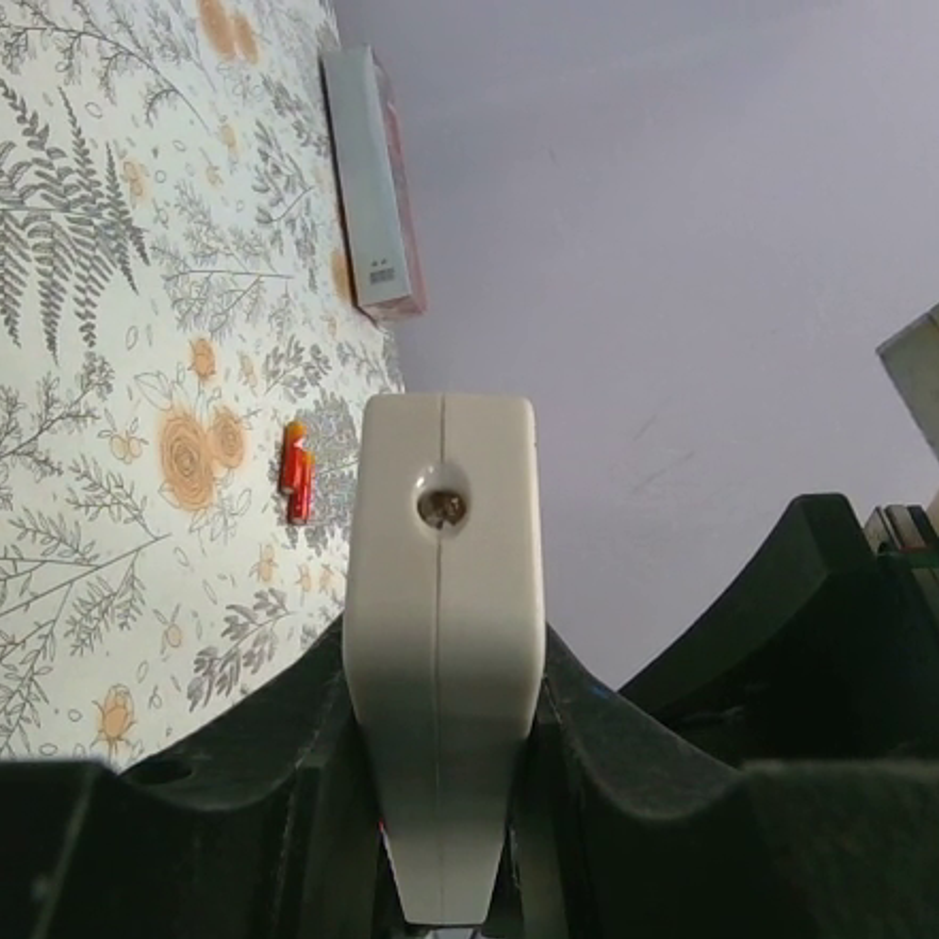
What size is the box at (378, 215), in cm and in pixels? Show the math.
True size ~ 20.0 cm
Endpoints: (354, 47), (393, 317)
Apparent size = sqrt((393 - 354)**2 + (317 - 47)**2) = 273 px
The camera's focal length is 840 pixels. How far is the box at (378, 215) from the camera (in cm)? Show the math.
Distance = focal length * true size / apparent size = 840 * 20.0 / 273 = 61.5 cm
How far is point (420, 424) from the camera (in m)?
0.094
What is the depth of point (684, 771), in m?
0.076
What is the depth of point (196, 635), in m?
0.348
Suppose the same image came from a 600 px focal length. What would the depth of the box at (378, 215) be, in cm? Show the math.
Distance = focal length * true size / apparent size = 600 * 20.0 / 273 = 44.0 cm
